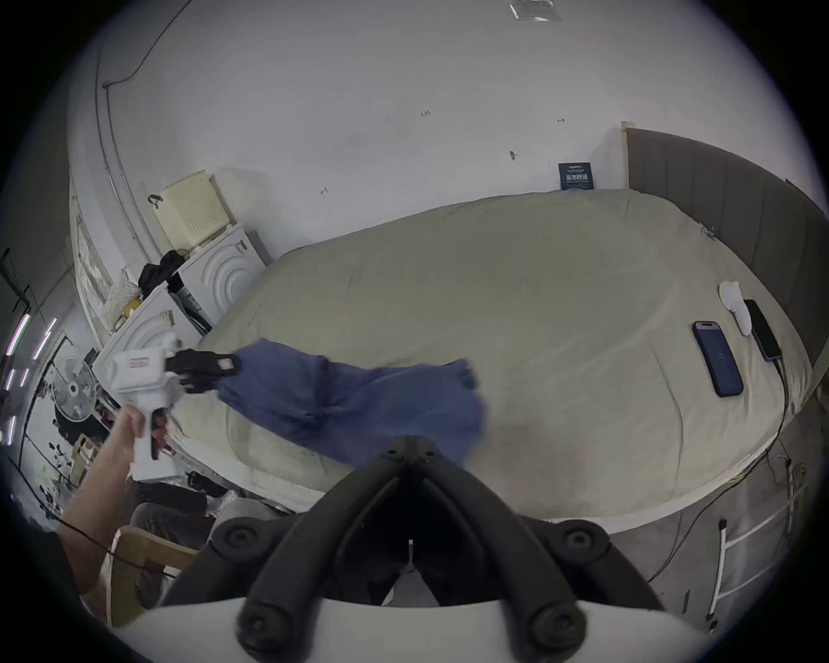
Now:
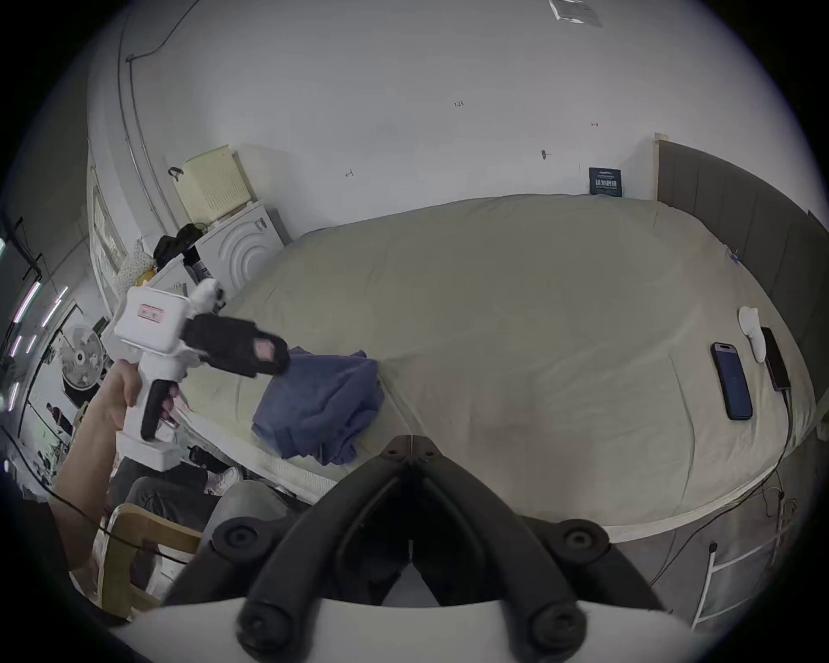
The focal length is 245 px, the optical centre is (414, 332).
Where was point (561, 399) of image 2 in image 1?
[541, 393]
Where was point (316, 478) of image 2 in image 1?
[310, 492]
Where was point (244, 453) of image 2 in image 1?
[240, 474]
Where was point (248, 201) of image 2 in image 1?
[227, 225]
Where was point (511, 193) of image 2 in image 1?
[484, 196]
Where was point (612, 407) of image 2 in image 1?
[594, 396]
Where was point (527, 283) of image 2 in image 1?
[502, 283]
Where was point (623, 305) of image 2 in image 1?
[599, 295]
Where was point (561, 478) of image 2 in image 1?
[548, 470]
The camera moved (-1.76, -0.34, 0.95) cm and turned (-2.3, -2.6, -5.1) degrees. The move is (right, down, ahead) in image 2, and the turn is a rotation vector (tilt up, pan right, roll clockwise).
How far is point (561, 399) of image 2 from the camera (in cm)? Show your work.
Same point in image 1: (541, 393)
Lens distortion: too large to triangulate
Estimated depth ≈ 27.4 cm
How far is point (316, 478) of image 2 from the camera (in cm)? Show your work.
Same point in image 1: (310, 492)
Lens distortion: too large to triangulate
Estimated depth ≈ 30.4 cm
